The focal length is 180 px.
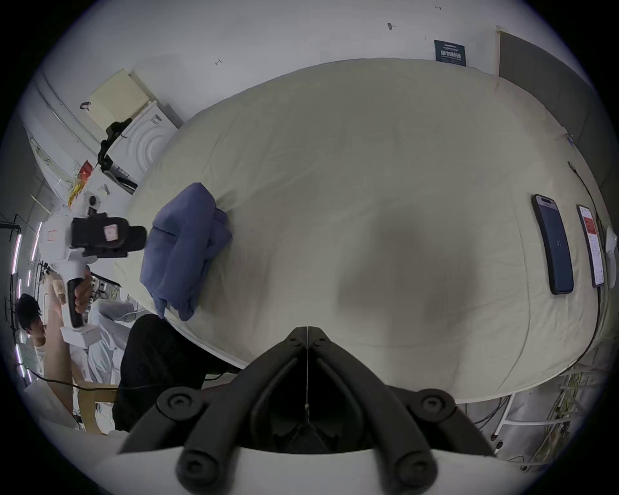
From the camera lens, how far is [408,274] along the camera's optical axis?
165 millimetres

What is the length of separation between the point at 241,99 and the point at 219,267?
2.801 feet

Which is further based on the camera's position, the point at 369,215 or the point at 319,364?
the point at 369,215

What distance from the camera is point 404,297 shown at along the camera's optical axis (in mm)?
159

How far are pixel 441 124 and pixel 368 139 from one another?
15.0cm

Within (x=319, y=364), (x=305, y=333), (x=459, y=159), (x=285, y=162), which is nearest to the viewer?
(x=319, y=364)

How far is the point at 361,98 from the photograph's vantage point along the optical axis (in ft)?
1.021

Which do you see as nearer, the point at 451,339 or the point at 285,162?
the point at 451,339

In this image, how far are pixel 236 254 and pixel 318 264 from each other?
0.121 m

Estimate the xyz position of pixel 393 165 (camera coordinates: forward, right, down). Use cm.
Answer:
(21.8, 11.4, -11.3)

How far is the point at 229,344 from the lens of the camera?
20.0cm

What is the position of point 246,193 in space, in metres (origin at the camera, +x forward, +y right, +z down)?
(0.285, -0.106, -0.090)

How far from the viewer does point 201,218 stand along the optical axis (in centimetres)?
22.1

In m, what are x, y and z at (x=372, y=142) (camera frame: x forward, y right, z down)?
(0.245, 0.098, -0.166)

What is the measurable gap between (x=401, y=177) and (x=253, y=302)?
0.802 ft

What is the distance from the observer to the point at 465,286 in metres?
0.139

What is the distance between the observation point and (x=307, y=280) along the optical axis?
0.649 ft

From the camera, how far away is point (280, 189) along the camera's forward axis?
0.262 metres

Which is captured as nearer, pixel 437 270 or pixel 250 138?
pixel 437 270

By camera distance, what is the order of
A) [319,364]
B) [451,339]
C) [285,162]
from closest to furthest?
[319,364] → [451,339] → [285,162]

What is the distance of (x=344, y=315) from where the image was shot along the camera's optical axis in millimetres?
172

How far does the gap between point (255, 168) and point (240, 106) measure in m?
0.530

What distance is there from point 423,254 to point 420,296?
4.4cm
